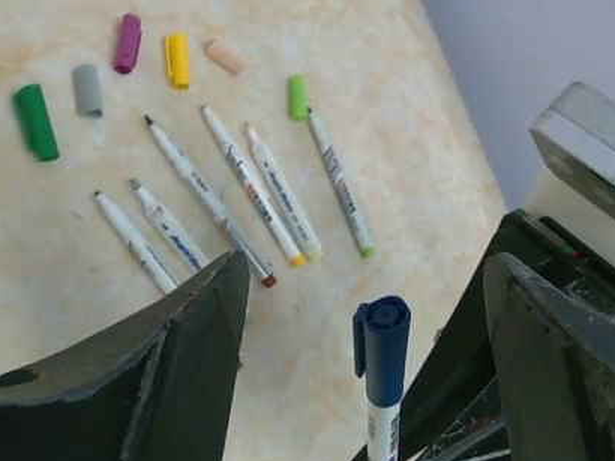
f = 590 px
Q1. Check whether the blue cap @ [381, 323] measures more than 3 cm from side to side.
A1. No

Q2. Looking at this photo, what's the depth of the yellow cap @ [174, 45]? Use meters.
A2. 0.400 m

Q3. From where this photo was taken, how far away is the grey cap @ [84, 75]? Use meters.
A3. 0.340 m

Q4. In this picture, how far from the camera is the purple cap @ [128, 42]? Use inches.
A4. 14.6 in

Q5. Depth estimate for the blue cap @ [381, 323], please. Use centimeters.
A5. 14.7 cm

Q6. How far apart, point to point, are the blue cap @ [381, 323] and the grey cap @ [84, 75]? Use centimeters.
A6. 27.5 cm

